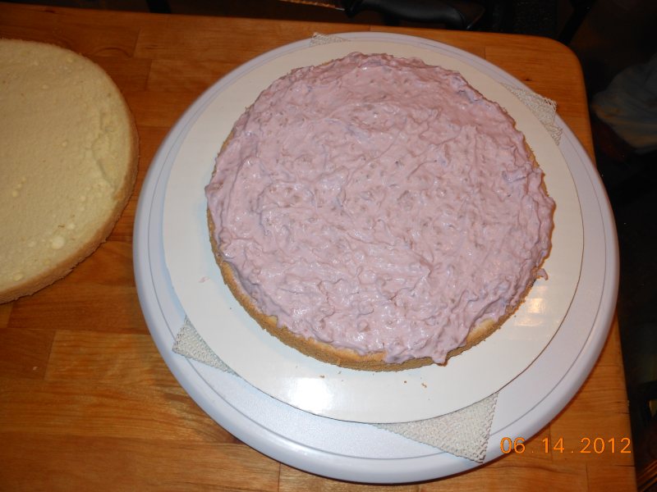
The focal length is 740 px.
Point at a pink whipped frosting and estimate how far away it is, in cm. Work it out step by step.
Location: (381, 206)
Edges: (216, 164), (549, 248)
Size in pixels = √((549 − 216)² + (248 − 164)²) = 343 px
Actual size ≈ 21.6 cm
Distance = focal length × actual size ÷ size in pixels = 740 × 21.6 ÷ 343 = 46.6 cm
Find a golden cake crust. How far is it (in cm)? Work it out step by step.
Location: (347, 353)
Edges: (246, 311), (498, 328)
Size in pixels = √((498 − 246)² + (328 − 311)²) = 253 px
Actual size ≈ 16.3 cm
Distance = focal length × actual size ÷ size in pixels = 740 × 16.3 ÷ 253 = 47.7 cm
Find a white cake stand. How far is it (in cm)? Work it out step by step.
Location: (367, 439)
Edges: (153, 334), (610, 321)
Size in pixels = √((610 − 153)² + (334 − 321)²) = 457 px
Actual size ≈ 30.5 cm
Distance = focal length × actual size ÷ size in pixels = 740 × 30.5 ÷ 457 = 49.4 cm
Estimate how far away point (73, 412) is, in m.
0.52
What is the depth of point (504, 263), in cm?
46.4
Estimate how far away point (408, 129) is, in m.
0.48
